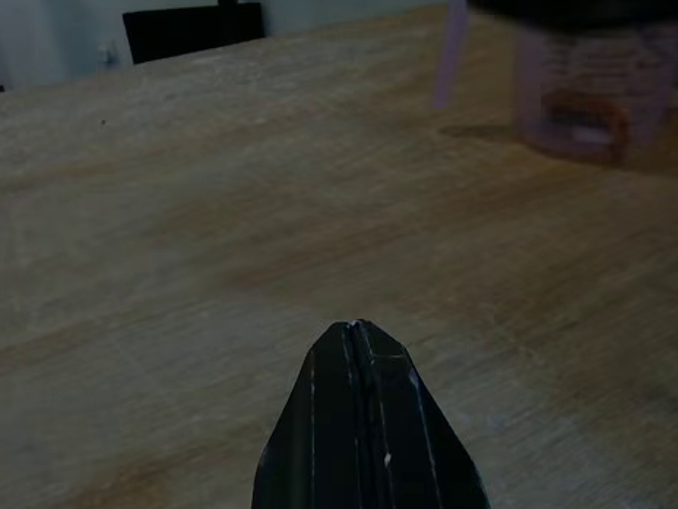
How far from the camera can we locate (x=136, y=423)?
0.671 feet

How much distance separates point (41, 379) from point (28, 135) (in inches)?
11.74

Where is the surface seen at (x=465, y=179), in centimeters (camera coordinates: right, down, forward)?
(7.3, -4.3, 34.5)

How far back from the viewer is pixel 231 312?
25.5 cm

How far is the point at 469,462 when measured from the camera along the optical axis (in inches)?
2.90

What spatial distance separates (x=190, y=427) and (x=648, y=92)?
298 millimetres

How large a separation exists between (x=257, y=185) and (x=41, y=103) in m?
0.29

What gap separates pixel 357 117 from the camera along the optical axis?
433mm

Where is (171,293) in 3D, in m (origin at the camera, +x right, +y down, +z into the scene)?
(-0.078, 0.018, 0.269)

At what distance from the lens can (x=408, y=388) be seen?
8.2 centimetres

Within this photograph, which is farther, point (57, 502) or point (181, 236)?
point (181, 236)

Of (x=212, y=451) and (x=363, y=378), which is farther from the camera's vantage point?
(x=212, y=451)

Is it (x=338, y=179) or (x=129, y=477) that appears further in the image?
(x=338, y=179)

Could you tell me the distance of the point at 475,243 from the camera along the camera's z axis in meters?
0.29

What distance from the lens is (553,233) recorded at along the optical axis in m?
0.29

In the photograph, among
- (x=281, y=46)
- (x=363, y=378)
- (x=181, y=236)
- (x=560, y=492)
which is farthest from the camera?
(x=281, y=46)

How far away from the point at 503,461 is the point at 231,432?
3.55 inches

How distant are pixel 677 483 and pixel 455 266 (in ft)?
0.41

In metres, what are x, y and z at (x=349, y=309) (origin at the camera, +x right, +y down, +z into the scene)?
(0.005, 0.024, 0.252)

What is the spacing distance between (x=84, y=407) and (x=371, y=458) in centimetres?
17.5

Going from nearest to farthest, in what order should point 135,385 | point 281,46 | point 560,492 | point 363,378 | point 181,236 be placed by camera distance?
1. point 363,378
2. point 560,492
3. point 135,385
4. point 181,236
5. point 281,46

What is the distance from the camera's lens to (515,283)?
26.2 centimetres

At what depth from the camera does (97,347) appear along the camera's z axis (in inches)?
9.43
